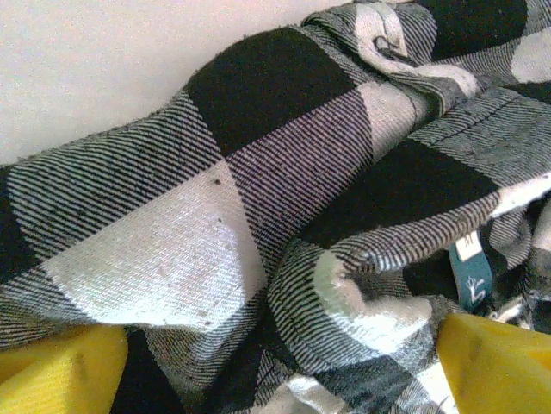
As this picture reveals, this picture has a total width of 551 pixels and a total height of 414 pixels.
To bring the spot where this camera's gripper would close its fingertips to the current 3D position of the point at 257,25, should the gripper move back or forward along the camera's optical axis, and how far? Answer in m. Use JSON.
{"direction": "forward", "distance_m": 0.022}

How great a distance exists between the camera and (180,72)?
106 millimetres

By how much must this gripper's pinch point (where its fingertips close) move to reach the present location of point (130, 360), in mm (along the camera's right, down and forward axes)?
(-43, 8, 1)

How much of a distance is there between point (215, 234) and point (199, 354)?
32 millimetres

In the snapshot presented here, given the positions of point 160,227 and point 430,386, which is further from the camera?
point 430,386

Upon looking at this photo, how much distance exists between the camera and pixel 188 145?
74mm

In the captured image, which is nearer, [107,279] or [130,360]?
[107,279]

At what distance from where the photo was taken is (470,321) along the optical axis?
0.273 feet

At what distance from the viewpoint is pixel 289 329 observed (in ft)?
0.257

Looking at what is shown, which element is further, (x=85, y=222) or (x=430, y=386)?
(x=430, y=386)

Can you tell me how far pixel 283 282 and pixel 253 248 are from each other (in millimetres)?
11

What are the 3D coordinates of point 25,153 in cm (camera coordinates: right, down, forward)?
(-6.8, -1.4, 9.1)

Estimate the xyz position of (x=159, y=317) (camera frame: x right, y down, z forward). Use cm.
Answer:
(-2.6, 2.5, 7.6)

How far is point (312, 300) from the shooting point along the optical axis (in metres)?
0.075

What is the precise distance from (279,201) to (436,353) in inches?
2.49

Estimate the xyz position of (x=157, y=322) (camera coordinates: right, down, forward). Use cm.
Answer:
(-2.7, 2.6, 7.6)

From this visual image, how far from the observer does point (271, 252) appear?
0.272 feet

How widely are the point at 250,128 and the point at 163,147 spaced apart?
20 millimetres

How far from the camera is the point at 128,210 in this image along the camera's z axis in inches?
2.79

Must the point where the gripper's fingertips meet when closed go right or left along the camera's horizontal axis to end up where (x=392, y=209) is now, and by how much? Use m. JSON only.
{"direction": "right", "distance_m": 0.025}

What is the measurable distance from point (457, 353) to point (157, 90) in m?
0.112

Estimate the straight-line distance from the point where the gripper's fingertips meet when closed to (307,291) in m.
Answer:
0.025

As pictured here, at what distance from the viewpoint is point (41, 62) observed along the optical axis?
0.296 feet

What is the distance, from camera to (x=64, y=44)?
0.302ft

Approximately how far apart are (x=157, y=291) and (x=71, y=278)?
0.017 meters
